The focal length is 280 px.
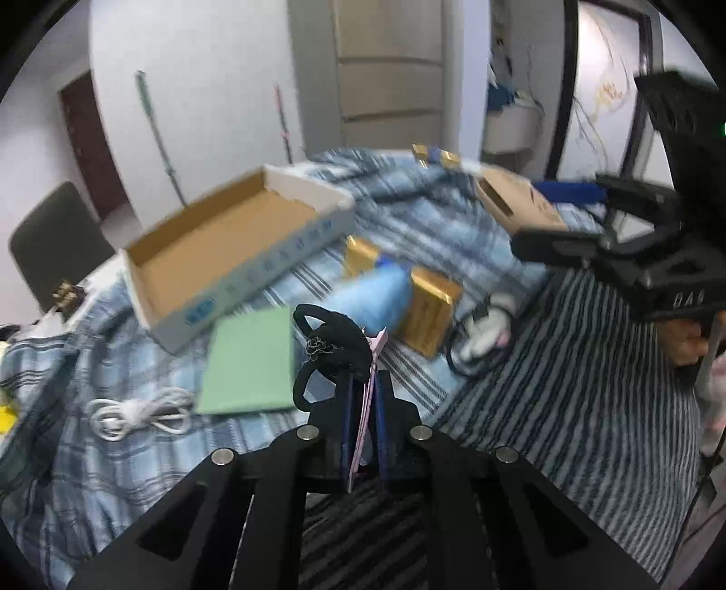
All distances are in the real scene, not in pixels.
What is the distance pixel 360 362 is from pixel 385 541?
0.282 feet

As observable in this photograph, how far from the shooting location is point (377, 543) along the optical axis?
0.092m

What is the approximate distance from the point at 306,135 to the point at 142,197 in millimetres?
897

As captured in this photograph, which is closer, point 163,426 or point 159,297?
point 163,426

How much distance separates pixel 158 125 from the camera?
80.0cm

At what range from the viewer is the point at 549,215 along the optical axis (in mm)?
137

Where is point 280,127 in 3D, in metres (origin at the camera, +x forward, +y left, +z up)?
(1.176, 0.423, 0.917)

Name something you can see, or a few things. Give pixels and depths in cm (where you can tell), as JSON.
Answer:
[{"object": "blue tissue pack", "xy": [381, 295], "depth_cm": 15.1}, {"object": "white cable", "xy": [141, 413]}, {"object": "pink card", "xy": [371, 390]}, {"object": "black cord", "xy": [486, 327]}, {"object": "plaid shirt", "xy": [409, 213], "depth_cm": 32.5}, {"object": "gold packet", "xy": [427, 304], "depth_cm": 16.9}]

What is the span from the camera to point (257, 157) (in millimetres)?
1219

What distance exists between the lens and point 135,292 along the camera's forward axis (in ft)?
0.652

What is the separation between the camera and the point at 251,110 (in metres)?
1.026

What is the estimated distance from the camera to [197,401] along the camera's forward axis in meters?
0.168

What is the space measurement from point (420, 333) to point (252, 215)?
28.1cm

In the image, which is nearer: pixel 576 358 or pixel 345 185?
pixel 576 358

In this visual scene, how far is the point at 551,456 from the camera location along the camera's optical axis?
0.132m

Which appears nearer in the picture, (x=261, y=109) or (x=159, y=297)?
(x=159, y=297)

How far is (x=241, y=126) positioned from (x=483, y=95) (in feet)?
4.441

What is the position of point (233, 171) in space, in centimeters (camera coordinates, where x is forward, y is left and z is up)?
(118.9, 65.5, 68.6)
